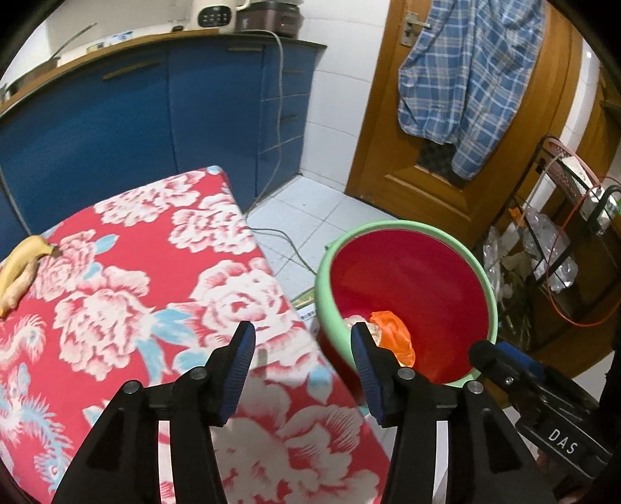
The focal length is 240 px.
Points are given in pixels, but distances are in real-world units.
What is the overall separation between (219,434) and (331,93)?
125.7 cm

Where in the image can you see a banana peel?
[21,268]

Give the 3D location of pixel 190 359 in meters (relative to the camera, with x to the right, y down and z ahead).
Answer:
(-0.088, 0.073, 0.159)

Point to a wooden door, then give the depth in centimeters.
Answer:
(427, 187), 100.5 centimeters

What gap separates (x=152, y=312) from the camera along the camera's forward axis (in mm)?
177

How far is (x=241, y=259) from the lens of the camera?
22.7 centimetres

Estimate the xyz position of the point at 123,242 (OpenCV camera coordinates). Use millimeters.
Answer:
(-212, -26, 221)

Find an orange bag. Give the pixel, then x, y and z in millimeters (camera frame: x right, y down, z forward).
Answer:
[392,337], at (167, 138, 422)

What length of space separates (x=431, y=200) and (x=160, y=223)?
1.152 meters

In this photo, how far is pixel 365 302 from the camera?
1.470ft

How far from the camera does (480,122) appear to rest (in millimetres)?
603

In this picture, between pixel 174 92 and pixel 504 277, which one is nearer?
pixel 174 92

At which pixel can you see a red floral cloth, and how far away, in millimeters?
(116, 302), 175 millimeters

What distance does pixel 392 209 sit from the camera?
1189 mm

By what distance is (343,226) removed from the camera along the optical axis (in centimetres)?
112.2

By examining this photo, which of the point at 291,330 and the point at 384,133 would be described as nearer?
the point at 291,330

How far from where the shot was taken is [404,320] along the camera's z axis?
44.0cm

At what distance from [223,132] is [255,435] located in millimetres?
825

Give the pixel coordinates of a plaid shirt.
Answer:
(466,77)

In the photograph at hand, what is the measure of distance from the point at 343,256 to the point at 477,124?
85.6cm

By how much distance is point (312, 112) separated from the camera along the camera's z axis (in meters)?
1.050

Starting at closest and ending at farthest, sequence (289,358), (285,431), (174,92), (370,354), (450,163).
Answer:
1. (370,354)
2. (285,431)
3. (289,358)
4. (174,92)
5. (450,163)
